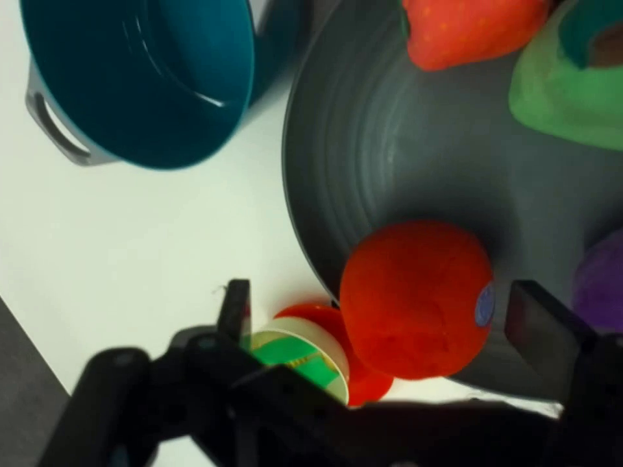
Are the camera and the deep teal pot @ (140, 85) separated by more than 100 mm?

yep

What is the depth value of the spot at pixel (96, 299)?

426 mm

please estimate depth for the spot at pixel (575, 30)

150 mm

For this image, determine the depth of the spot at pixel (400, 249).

224 mm

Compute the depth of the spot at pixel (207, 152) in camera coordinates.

211 mm

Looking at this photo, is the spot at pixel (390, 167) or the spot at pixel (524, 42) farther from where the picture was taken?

the spot at pixel (390, 167)

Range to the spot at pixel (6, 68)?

326 mm

